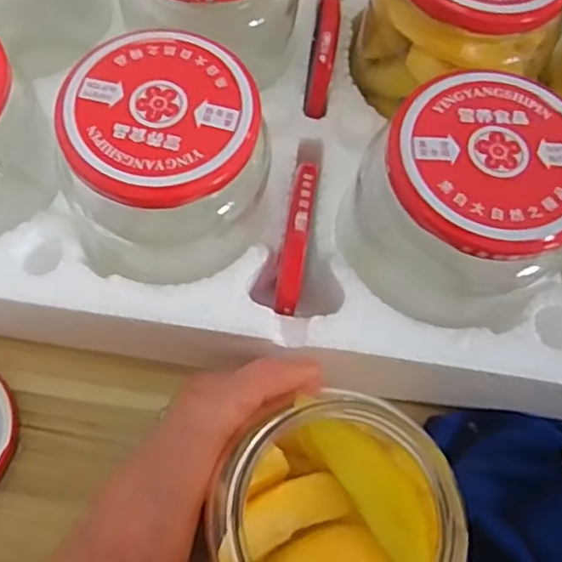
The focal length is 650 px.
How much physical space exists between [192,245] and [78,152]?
6.7cm

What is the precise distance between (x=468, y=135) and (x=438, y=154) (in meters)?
0.01

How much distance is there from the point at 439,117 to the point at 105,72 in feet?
0.39

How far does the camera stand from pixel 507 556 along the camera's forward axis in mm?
287

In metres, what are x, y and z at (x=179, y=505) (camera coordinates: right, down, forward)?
(-0.034, 0.073, 0.219)

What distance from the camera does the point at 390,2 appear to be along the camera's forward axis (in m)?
0.28

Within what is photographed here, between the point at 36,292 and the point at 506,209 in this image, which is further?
the point at 36,292

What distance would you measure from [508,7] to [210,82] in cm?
12.1

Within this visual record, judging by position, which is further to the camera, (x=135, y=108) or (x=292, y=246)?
(x=292, y=246)

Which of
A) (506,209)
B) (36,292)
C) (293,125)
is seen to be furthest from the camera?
(293,125)

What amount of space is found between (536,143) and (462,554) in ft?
0.44

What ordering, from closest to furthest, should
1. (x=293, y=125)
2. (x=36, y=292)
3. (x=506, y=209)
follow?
(x=506, y=209) < (x=36, y=292) < (x=293, y=125)

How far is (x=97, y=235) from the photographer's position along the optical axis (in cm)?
26.5

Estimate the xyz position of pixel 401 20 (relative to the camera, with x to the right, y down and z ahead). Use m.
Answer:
(0.052, -0.112, 0.277)

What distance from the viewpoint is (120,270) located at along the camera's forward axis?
260 mm

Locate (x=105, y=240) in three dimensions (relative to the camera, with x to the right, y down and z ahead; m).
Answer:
(-0.072, -0.017, 0.263)

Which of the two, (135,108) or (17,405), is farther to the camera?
(17,405)

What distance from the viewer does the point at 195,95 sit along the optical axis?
0.22 metres

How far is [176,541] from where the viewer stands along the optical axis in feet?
0.72

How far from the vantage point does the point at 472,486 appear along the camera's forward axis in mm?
304

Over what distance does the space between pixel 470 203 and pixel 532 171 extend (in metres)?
0.03

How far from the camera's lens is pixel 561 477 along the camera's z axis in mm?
312

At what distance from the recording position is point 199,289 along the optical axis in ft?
0.86
